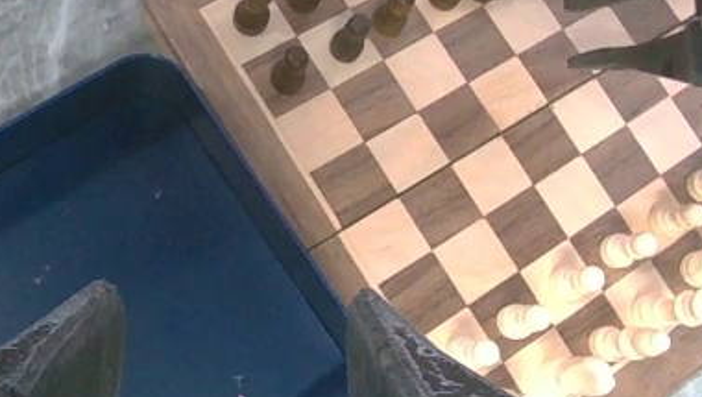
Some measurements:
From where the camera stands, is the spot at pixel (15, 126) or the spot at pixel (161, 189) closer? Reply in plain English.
The spot at pixel (15, 126) and the spot at pixel (161, 189) differ in depth, and the closer of them is the spot at pixel (15, 126).

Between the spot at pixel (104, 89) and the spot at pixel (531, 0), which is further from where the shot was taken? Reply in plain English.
Of the spot at pixel (531, 0) and the spot at pixel (104, 89), the more distant from the viewpoint is the spot at pixel (531, 0).

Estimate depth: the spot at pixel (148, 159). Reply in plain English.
The spot at pixel (148, 159) is at a depth of 0.368 m.

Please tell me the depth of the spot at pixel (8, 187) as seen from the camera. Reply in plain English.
The distance from the camera to the spot at pixel (8, 187) is 0.348 m.

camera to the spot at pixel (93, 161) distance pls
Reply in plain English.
The camera sees the spot at pixel (93, 161) at a depth of 0.361 m.

